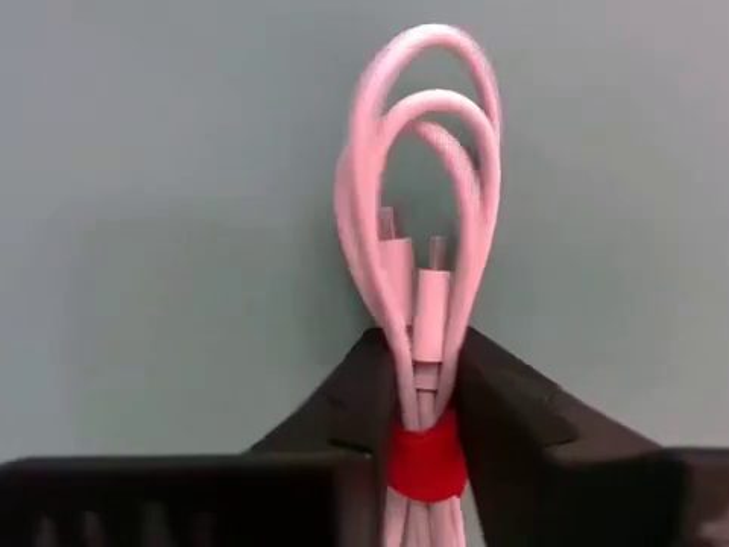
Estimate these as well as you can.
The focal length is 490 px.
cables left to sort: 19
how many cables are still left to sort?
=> there are 19 cables left to sort.
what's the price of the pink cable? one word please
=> unknown
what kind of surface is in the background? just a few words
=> a plain grey-green surface
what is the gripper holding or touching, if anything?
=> it's gripping a bundled pink cable around its red band.
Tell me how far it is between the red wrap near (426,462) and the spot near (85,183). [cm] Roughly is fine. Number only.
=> 9
